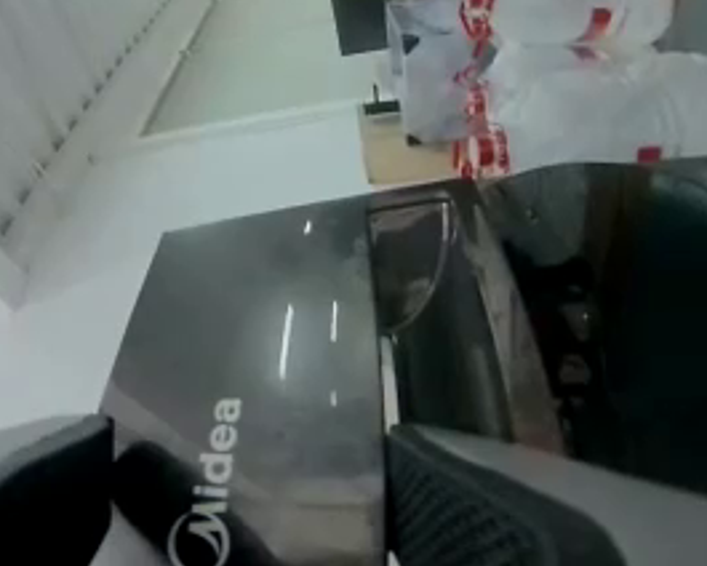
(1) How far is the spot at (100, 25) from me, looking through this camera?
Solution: 238cm
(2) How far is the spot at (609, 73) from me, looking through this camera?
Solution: 68cm
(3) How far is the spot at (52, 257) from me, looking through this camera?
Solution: 164cm
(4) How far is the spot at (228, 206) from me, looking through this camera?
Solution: 173cm
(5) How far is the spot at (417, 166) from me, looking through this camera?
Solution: 171cm
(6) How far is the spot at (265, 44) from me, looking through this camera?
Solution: 315cm
